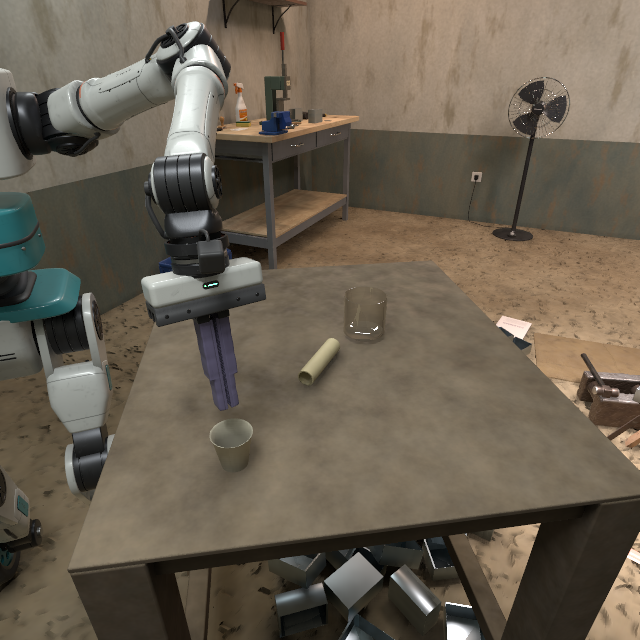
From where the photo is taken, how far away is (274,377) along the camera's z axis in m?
0.79

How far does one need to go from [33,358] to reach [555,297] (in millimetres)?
2808

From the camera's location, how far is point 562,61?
3.51 meters

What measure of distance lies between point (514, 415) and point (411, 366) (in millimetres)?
187

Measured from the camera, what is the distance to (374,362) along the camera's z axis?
0.82 m

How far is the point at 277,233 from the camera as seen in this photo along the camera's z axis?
3203 millimetres

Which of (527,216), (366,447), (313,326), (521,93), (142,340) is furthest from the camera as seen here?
(527,216)

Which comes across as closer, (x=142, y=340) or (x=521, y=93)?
(x=142, y=340)

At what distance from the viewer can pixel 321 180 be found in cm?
476.5

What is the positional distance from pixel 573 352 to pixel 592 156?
2.23 m

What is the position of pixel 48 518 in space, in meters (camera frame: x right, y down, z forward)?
(-0.863, 0.631, 1.459)

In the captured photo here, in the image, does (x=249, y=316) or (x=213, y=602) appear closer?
(x=249, y=316)

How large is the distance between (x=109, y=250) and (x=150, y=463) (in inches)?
91.16

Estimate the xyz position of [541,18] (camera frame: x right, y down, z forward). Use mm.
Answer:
(1667, -2269, 3454)

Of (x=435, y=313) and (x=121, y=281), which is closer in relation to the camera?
(x=435, y=313)

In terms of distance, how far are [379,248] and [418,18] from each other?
1950 millimetres

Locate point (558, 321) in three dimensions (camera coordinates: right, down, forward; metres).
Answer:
(1.349, 0.008, 2.596)

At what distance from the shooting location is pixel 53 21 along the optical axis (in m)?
2.09

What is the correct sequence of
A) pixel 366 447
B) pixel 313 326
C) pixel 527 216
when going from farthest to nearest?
pixel 527 216, pixel 313 326, pixel 366 447

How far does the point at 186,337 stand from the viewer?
90.3 cm

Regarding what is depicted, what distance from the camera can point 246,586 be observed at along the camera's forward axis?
4.165ft

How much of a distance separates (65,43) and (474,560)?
8.744 feet

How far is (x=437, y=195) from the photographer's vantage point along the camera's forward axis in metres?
4.34
